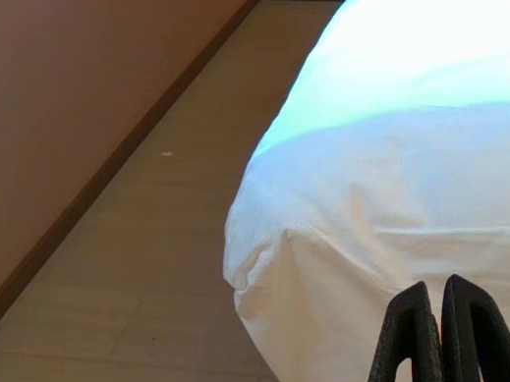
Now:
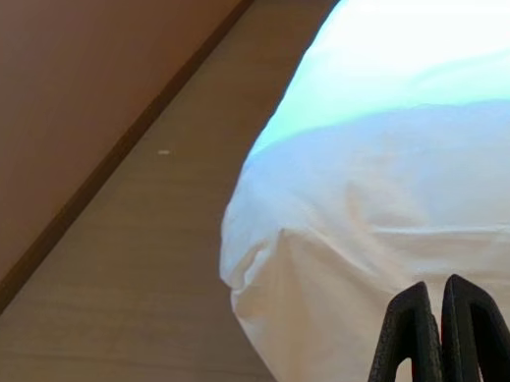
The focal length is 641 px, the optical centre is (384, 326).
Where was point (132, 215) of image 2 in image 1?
[134, 216]
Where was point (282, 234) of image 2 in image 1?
[285, 234]
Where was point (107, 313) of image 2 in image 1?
[109, 314]
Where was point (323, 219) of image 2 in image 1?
[326, 220]
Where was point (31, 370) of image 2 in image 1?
[34, 370]
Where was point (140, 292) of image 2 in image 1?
[142, 292]
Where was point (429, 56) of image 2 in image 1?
[432, 58]
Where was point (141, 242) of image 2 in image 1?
[143, 242]
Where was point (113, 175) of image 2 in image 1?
[116, 176]
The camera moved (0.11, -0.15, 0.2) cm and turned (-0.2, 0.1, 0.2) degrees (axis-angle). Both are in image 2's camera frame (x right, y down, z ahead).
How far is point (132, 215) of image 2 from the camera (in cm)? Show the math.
Same point in image 1: (134, 216)
Lens distortion: small
With the camera's turn undone = (134, 216) rotated by (0.2, -0.1, -0.2) degrees = (132, 214)
Parallax in y = 214 - 215 = -1 px, too small to triangulate
Estimated depth ≈ 143.6 cm
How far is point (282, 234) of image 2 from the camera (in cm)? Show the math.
Same point in image 1: (285, 234)
Lens distortion: small
With the camera's turn undone = (285, 234) rotated by (0.2, -0.1, -0.2) degrees = (283, 232)
Parallax in y = 232 - 234 = -2 px, too small to triangulate
Estimated depth ≈ 53.5 cm
